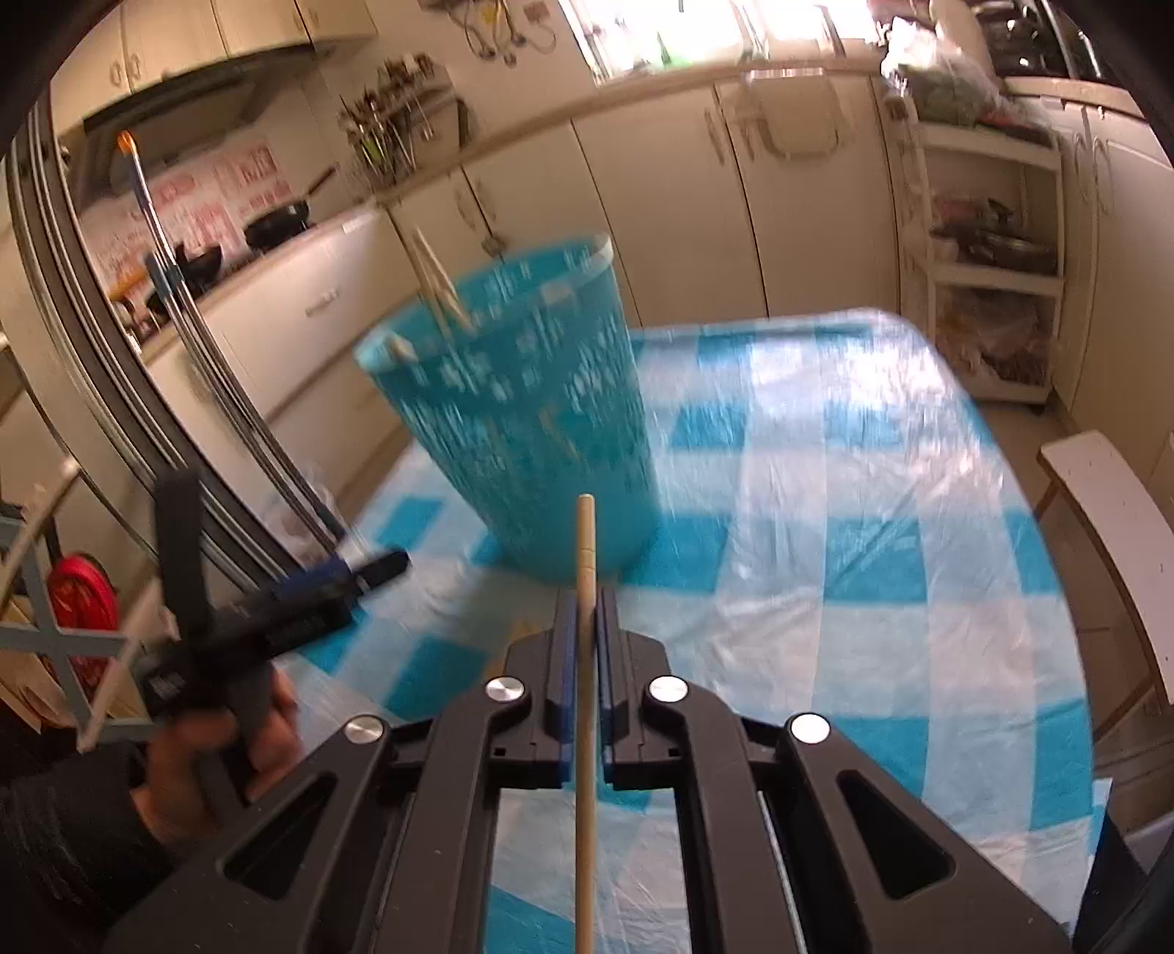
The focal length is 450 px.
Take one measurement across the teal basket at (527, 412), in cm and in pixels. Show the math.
Real size ≈ 10.4 cm
Edge pixels: (419, 441), (641, 397)
Size in pixels = √((641 - 419)² + (441 - 397)²) = 226 px
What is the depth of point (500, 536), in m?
0.242
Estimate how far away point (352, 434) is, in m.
1.233
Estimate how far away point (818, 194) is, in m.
0.770
